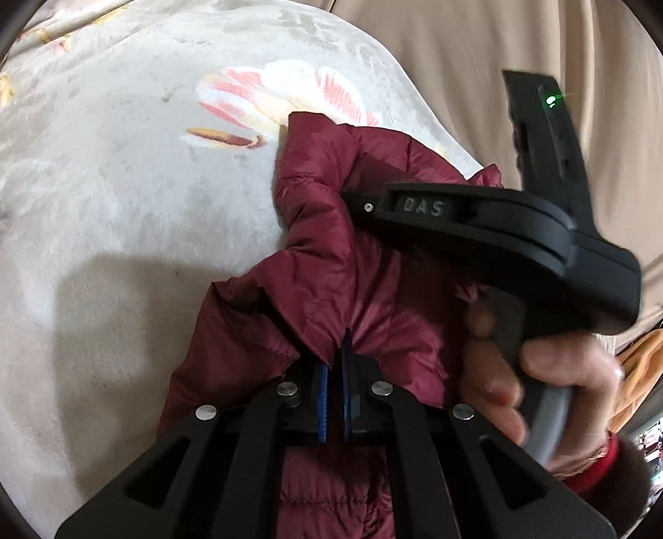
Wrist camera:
What's the extra depth of the pale floral blanket at <120, 172> beyond pixel <550, 187> in cm? Don't guess: give None if it isn't shown.
Answer:
3.5 centimetres
ok so pixel <313, 130> and pixel <273, 277>, which one is further away from the camera in this shot
Answer:
pixel <313, 130>
How far does pixel <495, 214> lie from the point of view of this shot in cm?
Answer:
6.4 centimetres
